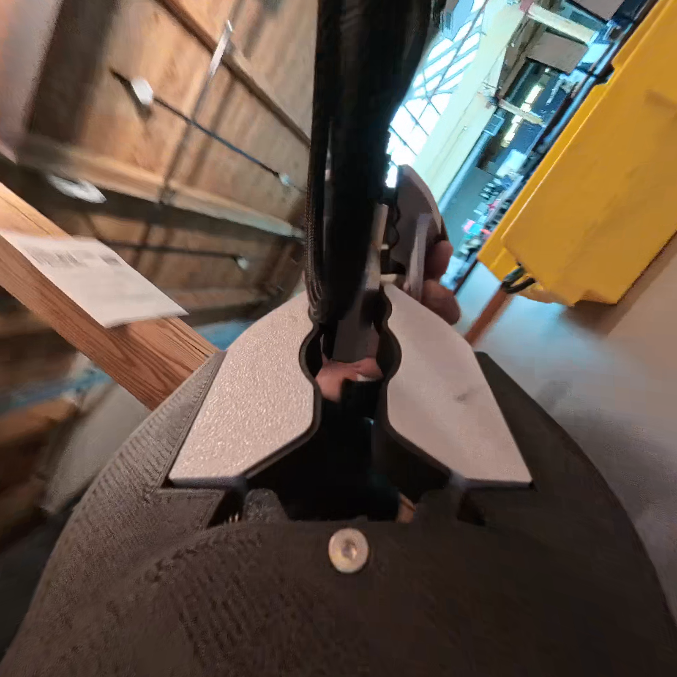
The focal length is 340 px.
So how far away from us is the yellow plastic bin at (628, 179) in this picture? about 23.6 cm
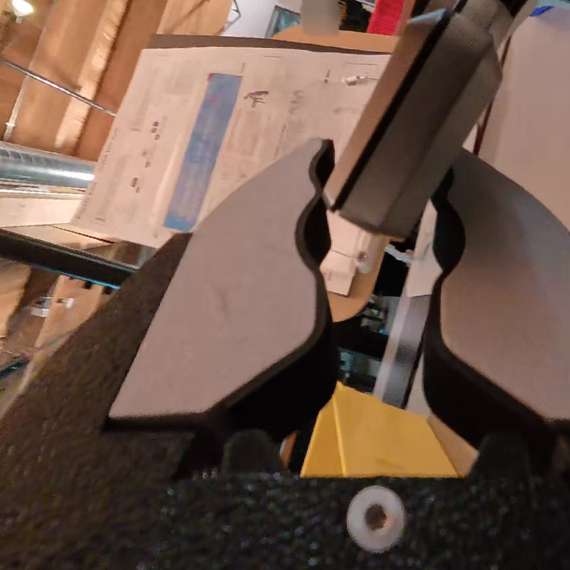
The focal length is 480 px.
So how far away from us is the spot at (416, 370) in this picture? about 56.6 cm
